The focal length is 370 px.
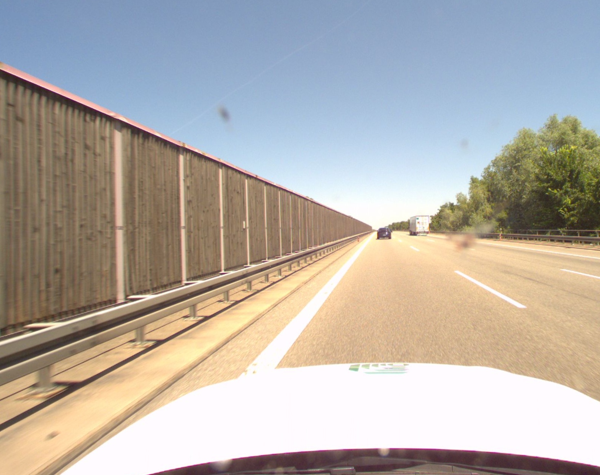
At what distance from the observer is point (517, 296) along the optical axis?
7325 mm

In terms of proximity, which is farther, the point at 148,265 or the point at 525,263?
the point at 525,263

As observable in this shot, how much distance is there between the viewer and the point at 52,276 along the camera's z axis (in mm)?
5570

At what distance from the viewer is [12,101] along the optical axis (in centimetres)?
502

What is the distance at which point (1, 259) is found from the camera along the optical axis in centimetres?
497

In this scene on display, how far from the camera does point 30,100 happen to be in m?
5.25

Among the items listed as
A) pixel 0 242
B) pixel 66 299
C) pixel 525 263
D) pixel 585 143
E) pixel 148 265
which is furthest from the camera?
pixel 585 143

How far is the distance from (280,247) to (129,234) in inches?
375

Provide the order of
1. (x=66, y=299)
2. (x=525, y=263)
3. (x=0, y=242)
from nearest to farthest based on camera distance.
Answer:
(x=0, y=242), (x=66, y=299), (x=525, y=263)

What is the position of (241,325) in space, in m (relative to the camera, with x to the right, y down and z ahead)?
(-0.80, 1.31, 6.01)

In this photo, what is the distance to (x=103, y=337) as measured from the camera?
407 cm

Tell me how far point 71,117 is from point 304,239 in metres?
16.1

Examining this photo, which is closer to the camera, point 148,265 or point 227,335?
point 227,335

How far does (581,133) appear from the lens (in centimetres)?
3658

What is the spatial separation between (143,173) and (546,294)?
863cm

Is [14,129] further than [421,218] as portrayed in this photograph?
No

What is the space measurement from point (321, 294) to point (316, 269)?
191 inches

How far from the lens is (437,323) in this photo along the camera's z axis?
5753 millimetres

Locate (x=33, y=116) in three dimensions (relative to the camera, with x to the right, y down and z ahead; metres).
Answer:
(-3.20, -1.50, 5.34)

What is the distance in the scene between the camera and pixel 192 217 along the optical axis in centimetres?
907

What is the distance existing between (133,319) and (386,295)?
5362 mm

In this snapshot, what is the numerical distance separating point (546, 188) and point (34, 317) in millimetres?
39373

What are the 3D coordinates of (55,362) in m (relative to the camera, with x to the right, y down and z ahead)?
(-1.89, 0.98, 3.49)
